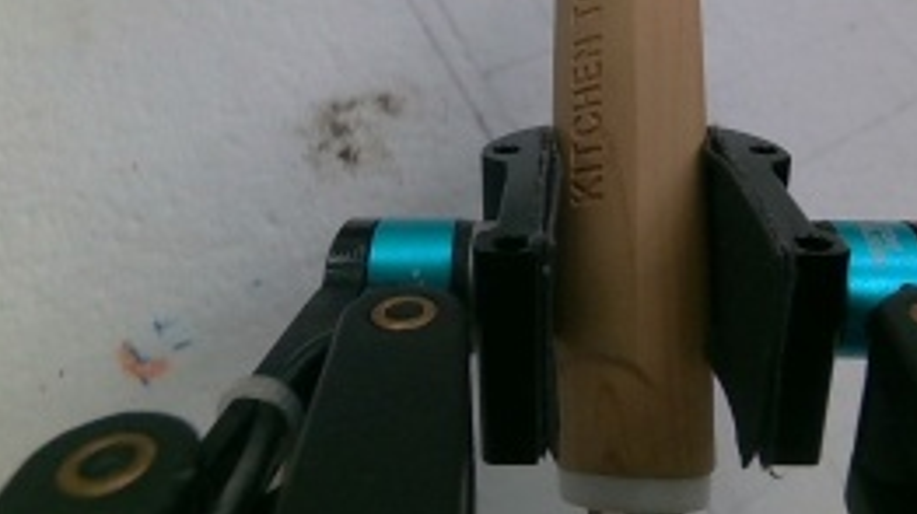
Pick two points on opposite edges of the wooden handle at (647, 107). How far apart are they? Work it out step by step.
Actual size ≈ 1.9 cm
Opposite edges: (555, 110), (702, 106)
Apparent size = √((702 − 555)² + (110 − 106)²) = 147 px
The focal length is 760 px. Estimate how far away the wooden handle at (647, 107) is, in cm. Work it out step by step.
Distance from the camera = focal length × actual size ÷ apparent size = 760 × 1.9 ÷ 147 = 9.8 cm
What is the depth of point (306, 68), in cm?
15.7
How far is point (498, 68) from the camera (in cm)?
16.5
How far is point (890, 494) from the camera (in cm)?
7.1
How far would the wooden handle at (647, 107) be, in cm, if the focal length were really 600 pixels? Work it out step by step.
Distance from the camera = focal length × actual size ÷ apparent size = 600 × 1.9 ÷ 147 = 7.8 cm
